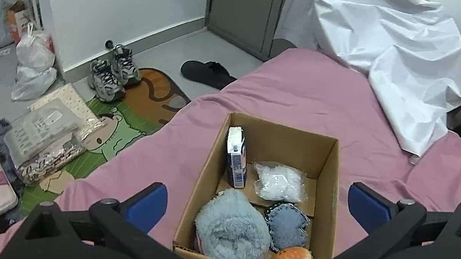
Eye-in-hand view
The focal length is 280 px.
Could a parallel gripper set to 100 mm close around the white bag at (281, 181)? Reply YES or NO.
YES
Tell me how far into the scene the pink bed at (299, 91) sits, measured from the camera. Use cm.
56.3 cm
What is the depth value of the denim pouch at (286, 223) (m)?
0.315 m
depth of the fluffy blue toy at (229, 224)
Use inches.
10.5 in
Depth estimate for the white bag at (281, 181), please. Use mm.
353 mm
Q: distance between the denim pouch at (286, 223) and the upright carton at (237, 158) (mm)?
98 mm
